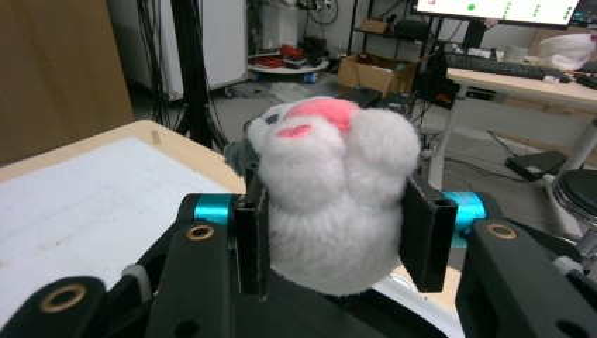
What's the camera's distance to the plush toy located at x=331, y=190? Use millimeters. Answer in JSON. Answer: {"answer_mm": 87}
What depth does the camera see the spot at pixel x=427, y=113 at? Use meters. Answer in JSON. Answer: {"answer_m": 2.457}
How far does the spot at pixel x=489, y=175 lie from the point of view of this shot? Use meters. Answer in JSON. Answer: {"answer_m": 1.744}
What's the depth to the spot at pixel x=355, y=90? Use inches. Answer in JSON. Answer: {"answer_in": 69.3}
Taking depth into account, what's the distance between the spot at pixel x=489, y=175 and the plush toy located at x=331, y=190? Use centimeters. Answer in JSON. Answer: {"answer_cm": 198.3}
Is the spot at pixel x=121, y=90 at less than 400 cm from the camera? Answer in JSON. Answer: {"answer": true}
